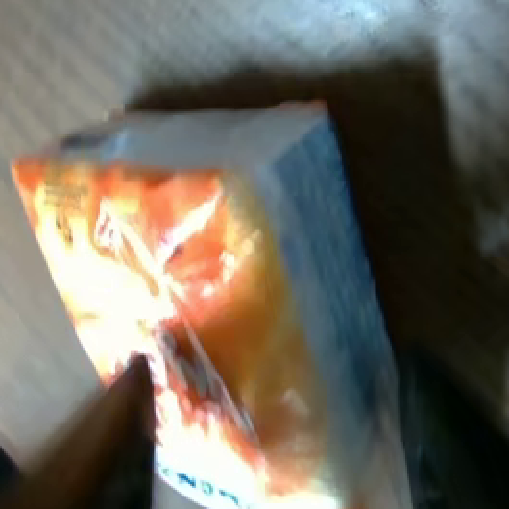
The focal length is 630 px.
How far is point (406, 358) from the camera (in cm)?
8.7
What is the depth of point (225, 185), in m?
0.08
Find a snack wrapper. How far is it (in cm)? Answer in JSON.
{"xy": [191, 212], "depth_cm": 7.8}
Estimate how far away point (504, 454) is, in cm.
6.1
